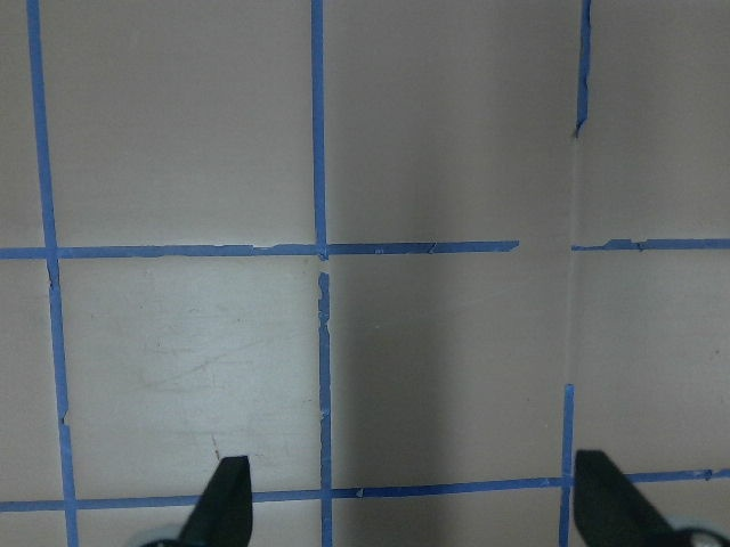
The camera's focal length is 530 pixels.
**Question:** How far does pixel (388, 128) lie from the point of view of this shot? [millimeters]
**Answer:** That's 480 millimeters.

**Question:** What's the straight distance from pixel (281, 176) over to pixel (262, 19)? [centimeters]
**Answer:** About 13.5 centimeters.

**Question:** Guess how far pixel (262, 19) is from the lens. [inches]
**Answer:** 18.1 inches from the camera.

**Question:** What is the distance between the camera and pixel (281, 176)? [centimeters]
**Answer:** The camera is 47.8 centimeters from pixel (281, 176).

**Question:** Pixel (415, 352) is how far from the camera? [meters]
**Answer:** 0.507 meters.

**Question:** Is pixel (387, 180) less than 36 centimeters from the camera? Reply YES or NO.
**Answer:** NO

